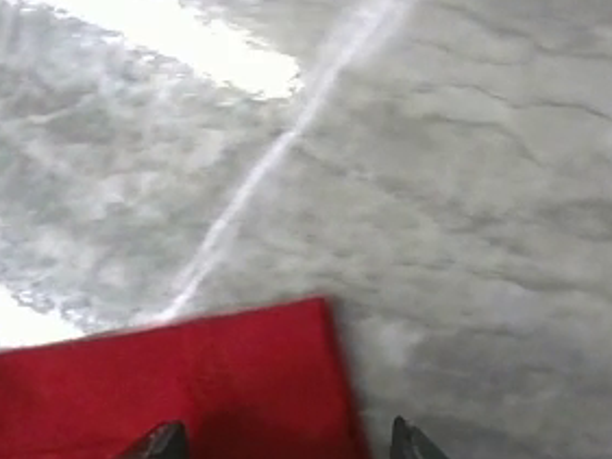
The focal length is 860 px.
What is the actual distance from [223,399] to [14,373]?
41 millimetres

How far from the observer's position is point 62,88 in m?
0.152

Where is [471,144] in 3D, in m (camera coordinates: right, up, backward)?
(0.026, 0.013, -0.139)

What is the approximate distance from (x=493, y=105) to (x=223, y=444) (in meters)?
0.075

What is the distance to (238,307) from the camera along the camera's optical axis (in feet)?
0.493

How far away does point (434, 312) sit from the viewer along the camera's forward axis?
0.143 metres

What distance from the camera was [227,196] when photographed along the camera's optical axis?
0.486 ft

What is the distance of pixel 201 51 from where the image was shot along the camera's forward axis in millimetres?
146

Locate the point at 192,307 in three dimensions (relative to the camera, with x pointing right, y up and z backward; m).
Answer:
(-0.020, -0.014, -0.152)

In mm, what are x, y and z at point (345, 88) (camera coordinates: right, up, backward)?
(6, 22, -142)

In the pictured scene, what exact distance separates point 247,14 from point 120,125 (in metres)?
0.029

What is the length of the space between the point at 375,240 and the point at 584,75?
0.041m

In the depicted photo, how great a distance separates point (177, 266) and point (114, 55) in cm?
3.7

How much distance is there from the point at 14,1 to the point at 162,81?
0.029 m

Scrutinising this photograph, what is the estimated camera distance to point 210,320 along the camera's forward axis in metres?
0.151

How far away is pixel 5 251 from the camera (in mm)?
158

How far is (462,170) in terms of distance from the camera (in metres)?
0.139

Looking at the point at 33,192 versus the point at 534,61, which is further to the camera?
the point at 33,192

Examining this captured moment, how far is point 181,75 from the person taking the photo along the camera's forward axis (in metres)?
0.147
